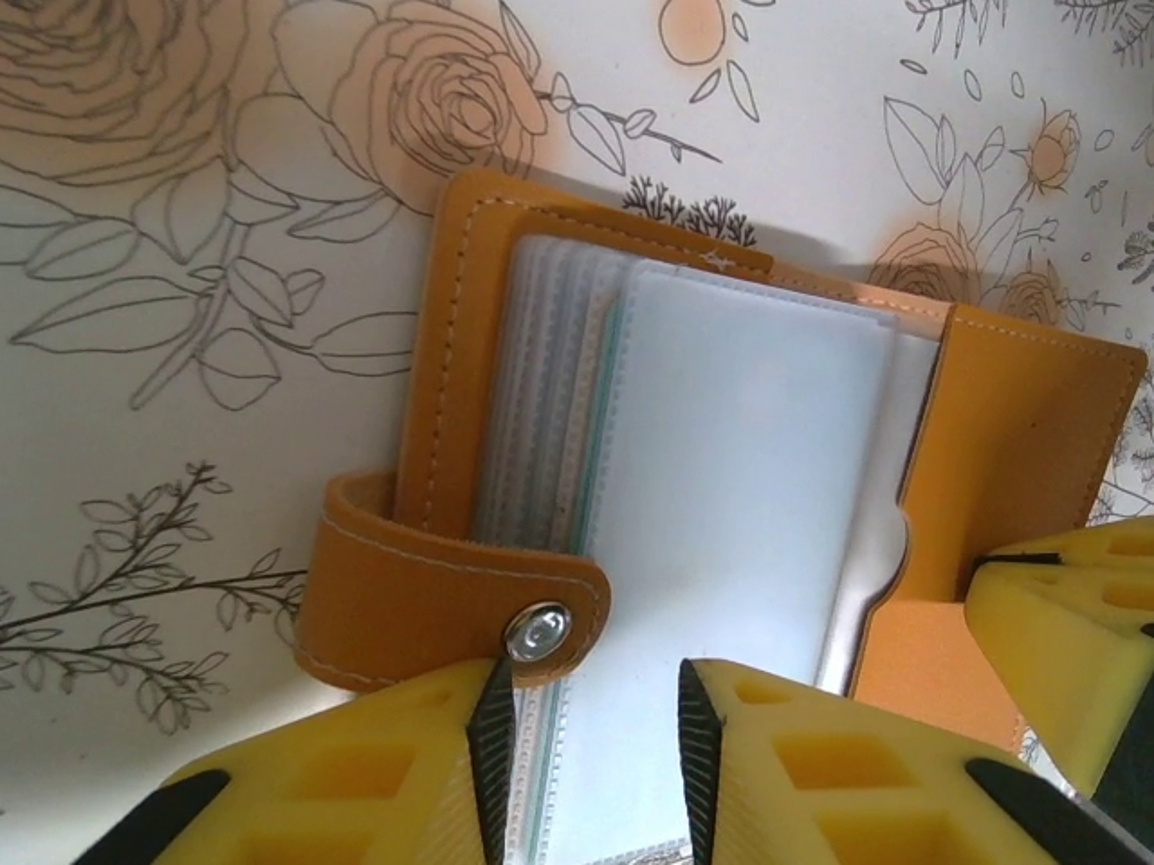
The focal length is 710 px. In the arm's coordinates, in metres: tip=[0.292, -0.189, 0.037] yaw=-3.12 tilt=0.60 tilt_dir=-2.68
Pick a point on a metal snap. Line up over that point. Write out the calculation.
Metal snap: pixel (536, 631)
Where the gripper would land: (569, 666)
Error right in the picture ≈ -0.008 m
Error up in the picture ≈ 0.010 m
Picture right, in the arm's axes = (cos(yaw), sin(yaw)) = (cos(-3.12), sin(-3.12)) = (-1.000, -0.022)
Picture up, in the arm's axes = (-sin(yaw), cos(yaw)) = (0.022, -1.000)
Move = error right · picture right + error up · picture up = -0.008 · (-1.000, -0.022) + 0.010 · (0.022, -1.000) = (0.008, -0.010) m
Target = tip + move = (0.292, -0.189) + (0.008, -0.010) = (0.300, -0.199) m
Distance to move = √(0.008² + (-0.010)²) = 0.013 m
Lined up to begin with (within 0.02 m)? 0.013 < 0.02, so yes
